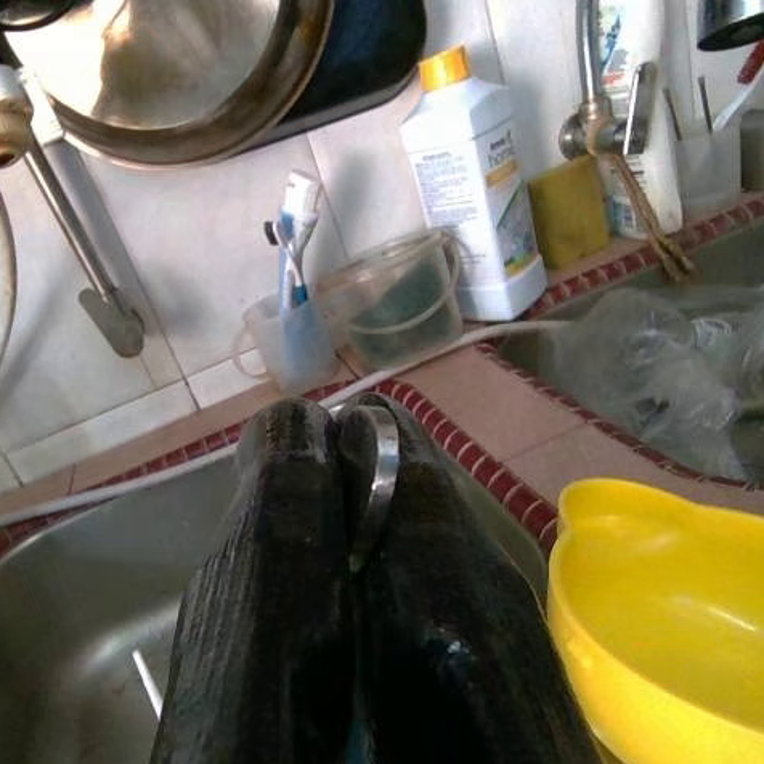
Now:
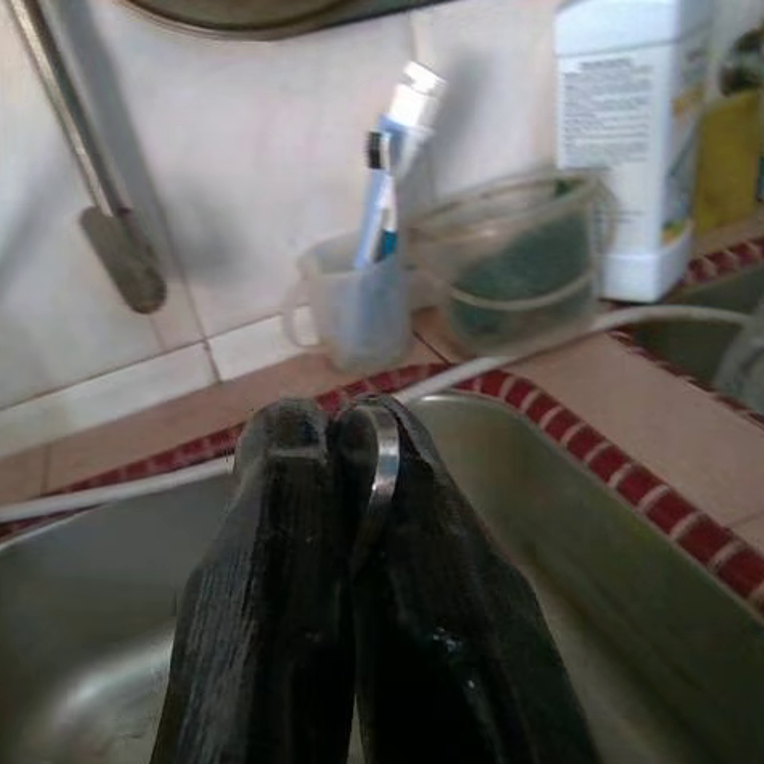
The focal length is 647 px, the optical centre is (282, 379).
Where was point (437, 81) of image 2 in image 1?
[309, 183]
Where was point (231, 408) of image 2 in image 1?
[206, 426]
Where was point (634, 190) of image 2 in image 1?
[476, 239]
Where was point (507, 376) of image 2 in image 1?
[397, 383]
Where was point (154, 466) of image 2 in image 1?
[146, 469]
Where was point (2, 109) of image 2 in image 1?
[29, 230]
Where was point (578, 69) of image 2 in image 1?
[422, 161]
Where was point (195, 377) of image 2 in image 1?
[180, 407]
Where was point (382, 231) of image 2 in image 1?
[292, 287]
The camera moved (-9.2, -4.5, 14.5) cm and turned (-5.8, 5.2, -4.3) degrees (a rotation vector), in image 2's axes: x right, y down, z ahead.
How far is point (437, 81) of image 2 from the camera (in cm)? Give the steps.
Match in image 1: (309, 183)
Lens distortion: small
Without the rotation = (309, 183) rotated by (5.8, -5.2, 4.3) degrees = (268, 110)
Shift in x = 268 - 437 = -169 px
Pixels from centre = 268 - 282 = -14 px
Depth = (focal length × move right - pixels from centre × move ahead) / shift = (647 × (-9.2) - (-14) × 14.5) / (-169) = (-5952.4 - (-203)) / (-169) = -5749.4 / (-169) = 34.0 cm
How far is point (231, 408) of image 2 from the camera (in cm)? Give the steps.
Match in image 1: (206, 426)
Lens distortion: small
Without the rotation = (206, 426) rotated by (5.8, -5.2, 4.3) degrees = (145, 353)
Shift in x = 145 - 231 = -86 px
Pixels from centre = 145 - 282 = -137 px
Depth = (focal length × move right - pixels from centre × move ahead) / shift = (647 × (-9.2) - (-137) × 14.5) / (-86) = (-5952.4 - (-1986.5)) / (-86) = -3965.9 / (-86) = 46.1 cm
